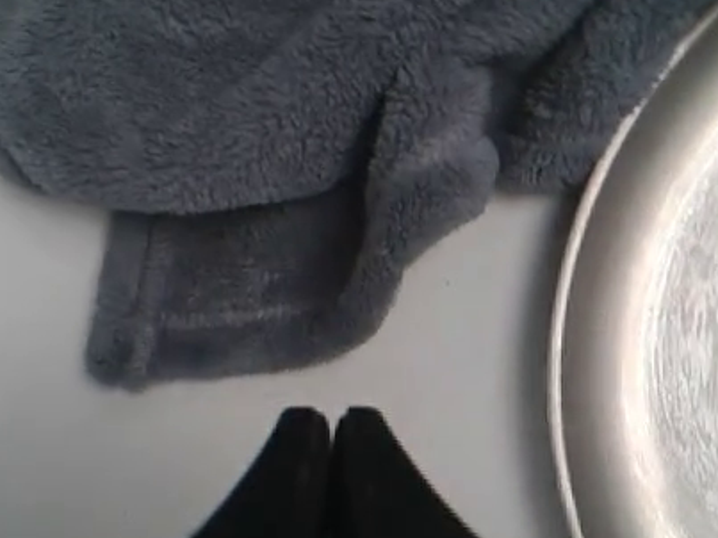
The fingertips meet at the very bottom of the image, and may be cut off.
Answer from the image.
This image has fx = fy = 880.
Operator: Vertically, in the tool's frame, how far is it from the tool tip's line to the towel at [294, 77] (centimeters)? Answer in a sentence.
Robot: The towel at [294, 77] is 4.5 centimetres up.
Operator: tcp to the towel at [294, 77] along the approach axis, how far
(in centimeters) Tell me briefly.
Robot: About 10.6 centimetres along the axis.
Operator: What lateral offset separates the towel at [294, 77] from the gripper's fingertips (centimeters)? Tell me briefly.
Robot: About 0.6 centimetres to the left.
